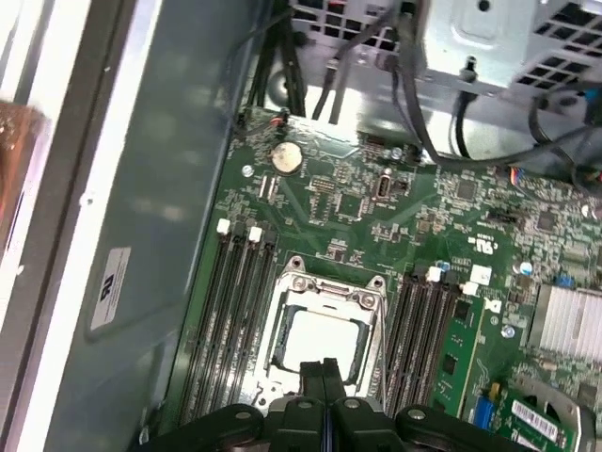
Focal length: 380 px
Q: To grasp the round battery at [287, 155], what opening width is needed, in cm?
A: 2.1 centimetres
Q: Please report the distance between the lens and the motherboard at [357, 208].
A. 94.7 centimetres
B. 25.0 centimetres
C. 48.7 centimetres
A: B
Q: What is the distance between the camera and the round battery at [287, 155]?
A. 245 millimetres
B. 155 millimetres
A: A
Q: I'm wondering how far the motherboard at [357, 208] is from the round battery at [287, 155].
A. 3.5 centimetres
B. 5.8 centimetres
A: B
